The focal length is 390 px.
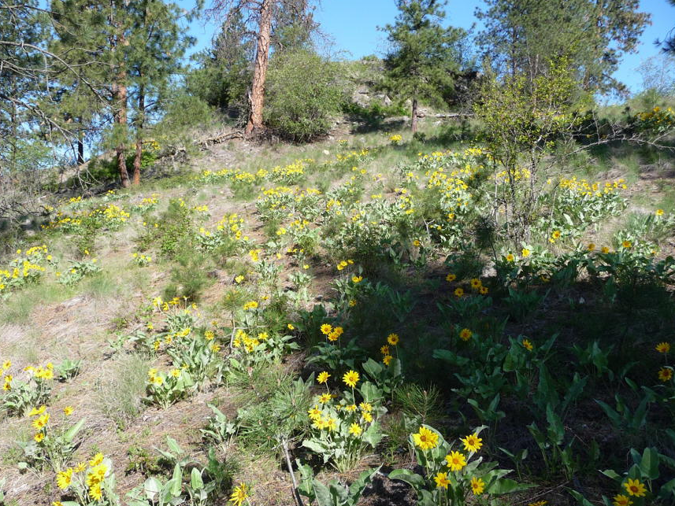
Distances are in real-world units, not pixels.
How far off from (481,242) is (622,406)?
117 inches

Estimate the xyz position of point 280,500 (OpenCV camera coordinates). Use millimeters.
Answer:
(-320, 1366, 2129)

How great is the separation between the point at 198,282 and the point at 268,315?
1.54 meters

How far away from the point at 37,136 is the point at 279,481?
5963 millimetres

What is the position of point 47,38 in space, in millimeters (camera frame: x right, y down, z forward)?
(-5027, -3713, 6488)

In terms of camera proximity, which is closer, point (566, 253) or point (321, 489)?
point (321, 489)

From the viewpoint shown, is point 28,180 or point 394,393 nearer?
point 394,393

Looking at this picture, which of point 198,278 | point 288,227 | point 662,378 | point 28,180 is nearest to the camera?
point 662,378

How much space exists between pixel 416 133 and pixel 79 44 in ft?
33.5

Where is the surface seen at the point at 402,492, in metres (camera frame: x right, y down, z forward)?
(0.34, 1.27, 2.08)

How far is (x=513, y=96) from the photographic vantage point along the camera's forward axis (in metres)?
4.78

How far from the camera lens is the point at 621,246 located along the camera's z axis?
4074 mm

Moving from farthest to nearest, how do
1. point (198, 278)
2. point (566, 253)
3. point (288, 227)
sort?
point (288, 227) > point (198, 278) > point (566, 253)

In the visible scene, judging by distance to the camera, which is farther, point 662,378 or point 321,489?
point 662,378

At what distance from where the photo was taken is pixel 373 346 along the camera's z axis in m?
3.24

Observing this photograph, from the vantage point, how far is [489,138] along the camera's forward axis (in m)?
5.29

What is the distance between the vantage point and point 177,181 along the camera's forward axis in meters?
12.4

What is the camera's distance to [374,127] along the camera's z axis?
1692 centimetres

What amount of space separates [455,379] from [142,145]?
44.3 ft

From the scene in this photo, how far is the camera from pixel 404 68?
45.4 ft

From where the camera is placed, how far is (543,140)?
6.09 metres

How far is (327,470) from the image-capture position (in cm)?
230

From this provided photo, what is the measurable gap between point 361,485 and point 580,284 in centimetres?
305
